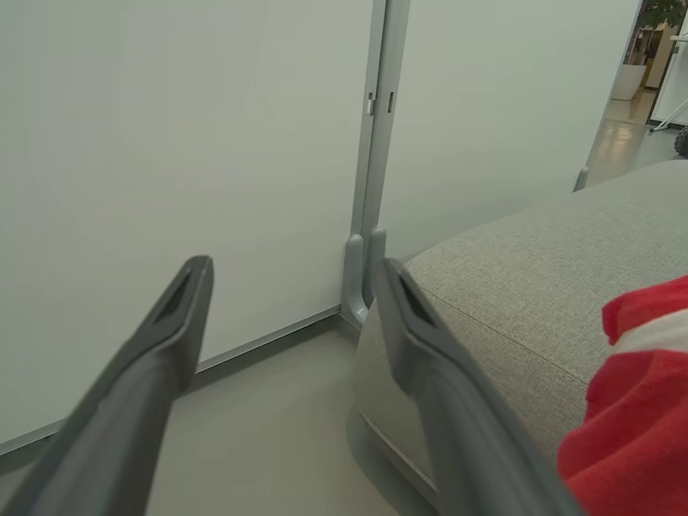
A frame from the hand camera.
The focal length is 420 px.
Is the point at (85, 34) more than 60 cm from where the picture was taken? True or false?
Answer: False.
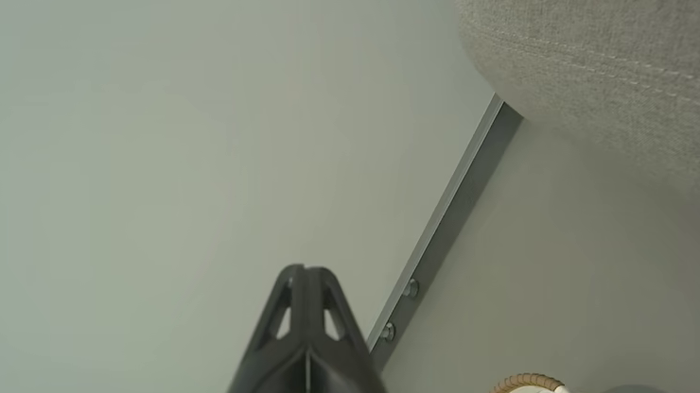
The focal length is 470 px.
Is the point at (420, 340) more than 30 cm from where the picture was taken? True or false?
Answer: True.
